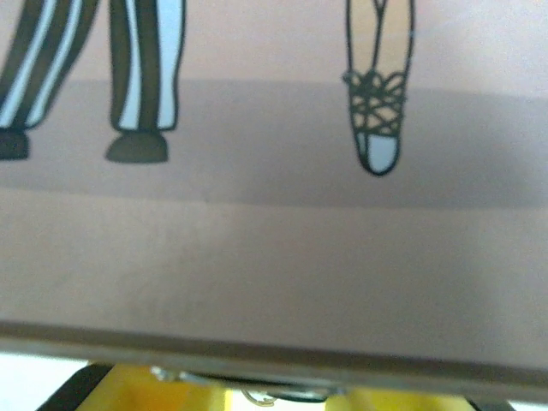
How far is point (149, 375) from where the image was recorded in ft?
0.198

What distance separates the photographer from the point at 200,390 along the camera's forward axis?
0.185 ft

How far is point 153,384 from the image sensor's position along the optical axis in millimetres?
60

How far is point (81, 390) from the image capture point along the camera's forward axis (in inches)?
2.18
